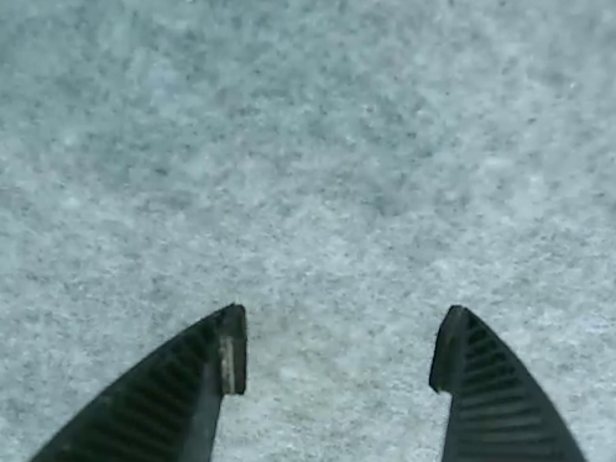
Prompt: Could you estimate how far the point at (x=319, y=255) is from the camera? [millimeters] Number only.
Response: 155

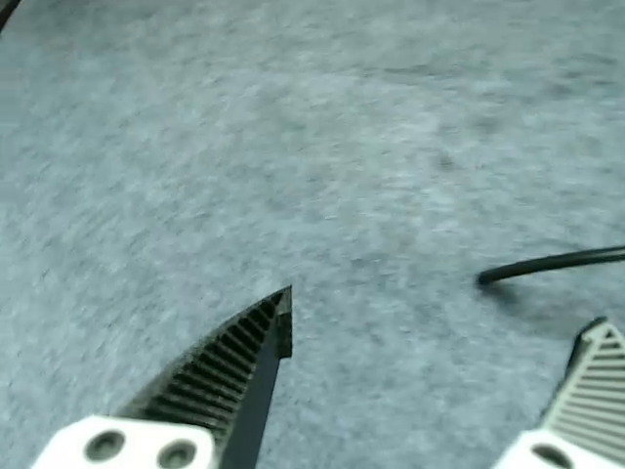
Prompt: Could you estimate how far the point at (x=140, y=372) is from the camera? [millimeters] Number only.
Response: 180

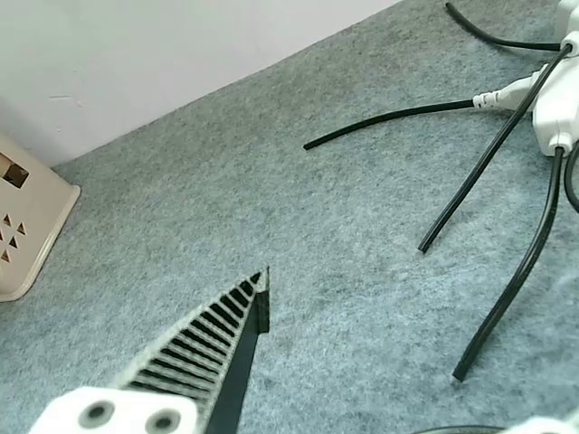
Prompt: Could you estimate how far the point at (x=528, y=272) is from the camera? [millimeters] Number only.
Response: 185

